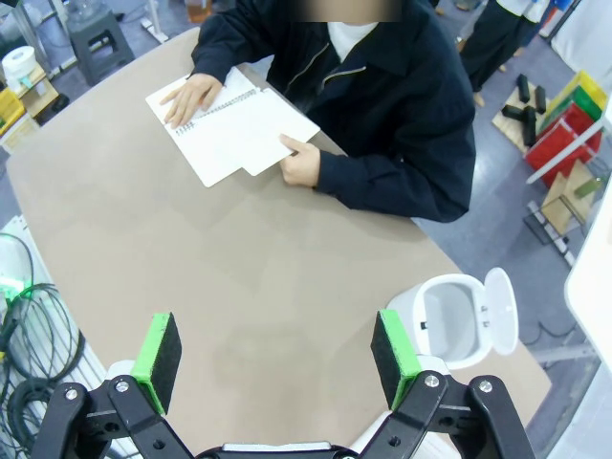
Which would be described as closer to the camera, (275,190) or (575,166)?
(275,190)

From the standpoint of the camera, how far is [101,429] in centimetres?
7.9

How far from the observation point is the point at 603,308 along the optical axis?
2.079 feet

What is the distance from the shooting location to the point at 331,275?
1.931 ft

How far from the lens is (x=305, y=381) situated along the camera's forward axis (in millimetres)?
529

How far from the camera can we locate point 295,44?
0.699 meters

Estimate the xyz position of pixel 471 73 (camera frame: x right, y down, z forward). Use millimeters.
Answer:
(942, -941, 1677)

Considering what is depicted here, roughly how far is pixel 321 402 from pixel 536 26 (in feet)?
6.430

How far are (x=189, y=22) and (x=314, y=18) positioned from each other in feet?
6.005

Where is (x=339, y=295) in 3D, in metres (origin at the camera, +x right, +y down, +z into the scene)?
(0.056, 0.097, 0.579)

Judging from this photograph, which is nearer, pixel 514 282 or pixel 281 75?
pixel 281 75

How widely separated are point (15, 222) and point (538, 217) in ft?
7.799

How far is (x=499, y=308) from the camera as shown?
0.397m

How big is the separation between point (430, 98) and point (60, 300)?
86.3 centimetres

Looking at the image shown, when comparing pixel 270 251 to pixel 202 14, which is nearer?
pixel 270 251

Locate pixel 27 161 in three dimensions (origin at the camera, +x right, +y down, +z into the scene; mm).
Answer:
(-634, -175, 593)

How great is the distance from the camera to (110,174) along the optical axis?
1.984 feet

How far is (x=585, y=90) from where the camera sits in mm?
1692

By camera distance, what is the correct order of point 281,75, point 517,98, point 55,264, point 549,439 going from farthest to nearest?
point 517,98 > point 549,439 > point 281,75 > point 55,264

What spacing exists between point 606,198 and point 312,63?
0.918 metres

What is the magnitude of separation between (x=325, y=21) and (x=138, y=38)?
188.0 centimetres

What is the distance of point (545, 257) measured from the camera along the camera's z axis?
5.514ft

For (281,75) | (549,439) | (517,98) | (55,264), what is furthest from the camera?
(517,98)
